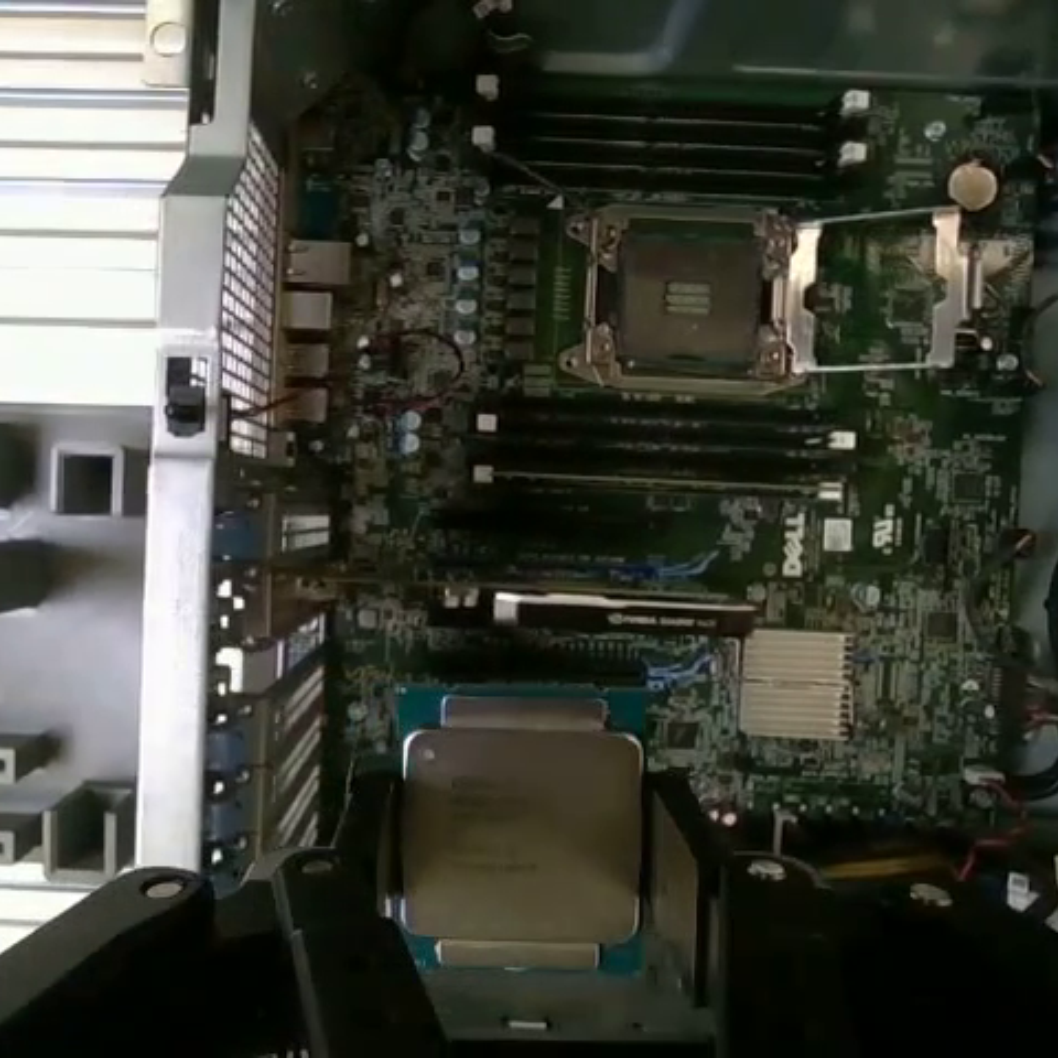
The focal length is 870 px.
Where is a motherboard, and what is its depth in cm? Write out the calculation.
Pixel: (668, 430)
Edges: (326, 465), (1018, 453)
Apparent span = sqrt((1018 - 326)^2 + (465 - 453)^2) = 692 px
Real span ≈ 29.1 cm
Distance = focal length * real span / apparent span = 870 * 29.1 / 692 = 36.6 cm
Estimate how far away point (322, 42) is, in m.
0.287
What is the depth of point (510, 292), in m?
0.361
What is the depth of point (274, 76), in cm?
28.0
